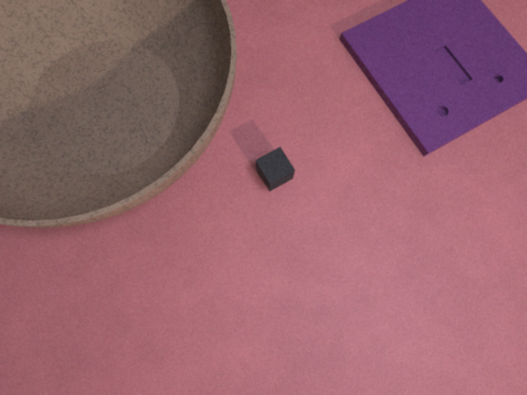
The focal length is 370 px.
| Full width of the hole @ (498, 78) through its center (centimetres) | 0.8 cm |
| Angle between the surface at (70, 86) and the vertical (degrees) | 90° |
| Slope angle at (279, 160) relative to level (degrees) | 0° |
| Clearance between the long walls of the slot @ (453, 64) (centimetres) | 1.3 cm |
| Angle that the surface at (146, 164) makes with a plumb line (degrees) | 57° |
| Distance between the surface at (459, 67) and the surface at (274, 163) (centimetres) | 20.1 cm |
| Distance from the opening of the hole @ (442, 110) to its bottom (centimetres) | 0.4 cm |
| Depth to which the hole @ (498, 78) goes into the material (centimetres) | 0.6 cm |
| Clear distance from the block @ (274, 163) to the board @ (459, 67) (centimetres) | 11.1 cm |
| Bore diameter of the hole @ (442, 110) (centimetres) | 1.1 cm |
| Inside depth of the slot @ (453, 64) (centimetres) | 0.3 cm |
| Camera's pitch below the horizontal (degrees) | 75° |
